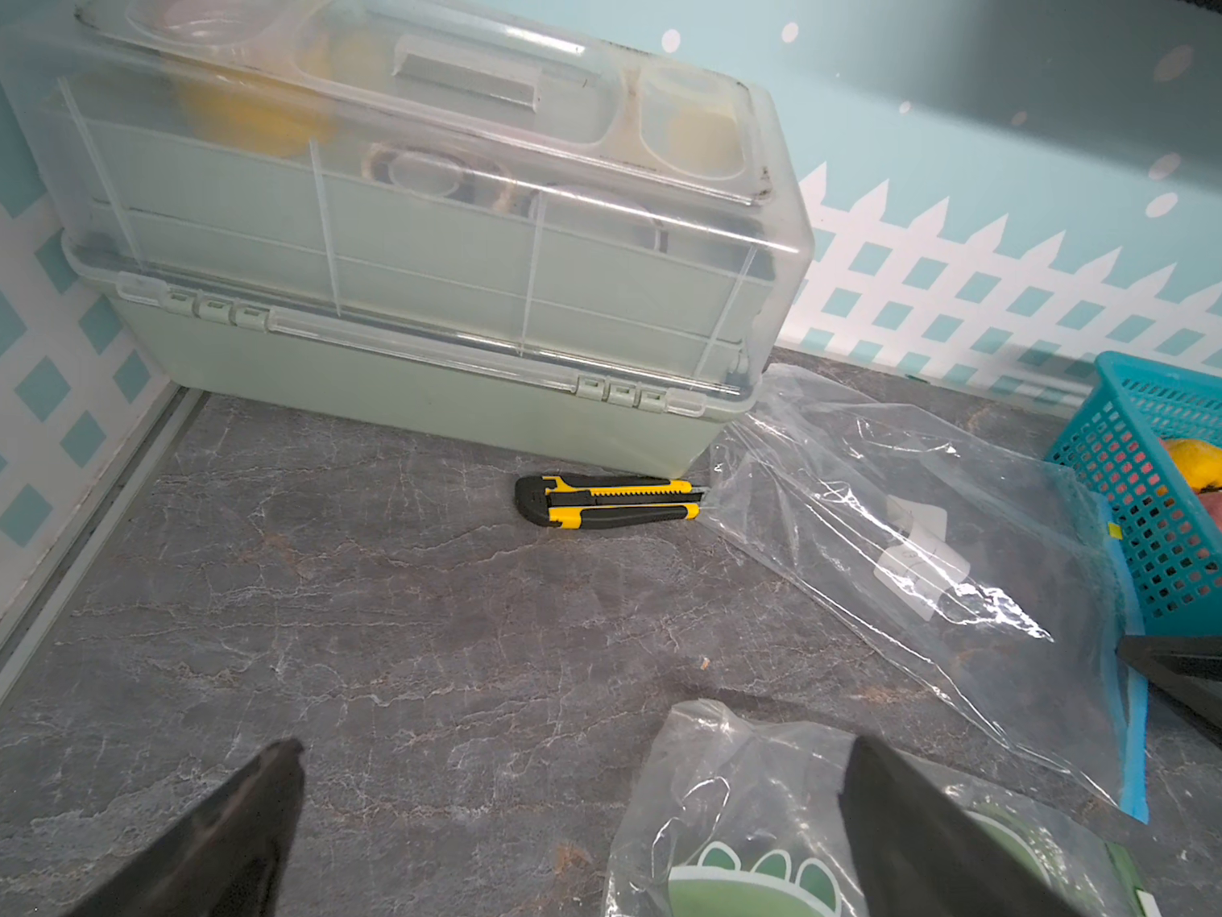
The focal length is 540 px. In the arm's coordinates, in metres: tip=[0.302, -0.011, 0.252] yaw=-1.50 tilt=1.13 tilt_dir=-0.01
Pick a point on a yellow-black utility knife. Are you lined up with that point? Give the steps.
Yellow-black utility knife: at (607, 502)
Where the gripper would land if lowered straight down: (490, 863)
Error right in the picture ≈ 0.068 m
Error up in the picture ≈ 0.210 m
Picture right, in the arm's axes = (cos(yaw), sin(yaw)) = (cos(-1.50), sin(-1.50)) = (0.071, -0.997)
Picture up, in the arm's axes = (-sin(yaw), cos(yaw)) = (0.997, 0.071)
Move = error right × picture right + error up × picture up = 0.068 × (0.071, -0.997) + 0.210 × (0.997, 0.071) = (0.214, -0.053) m
Goal = tip + move = (0.302, -0.011) + (0.214, -0.053) = (0.516, -0.064) m
Distance to move = √(0.214² + (-0.053)²) = 0.220 m
Lined up (within 0.02 m)? 0.220 ≥ 0.02, so no
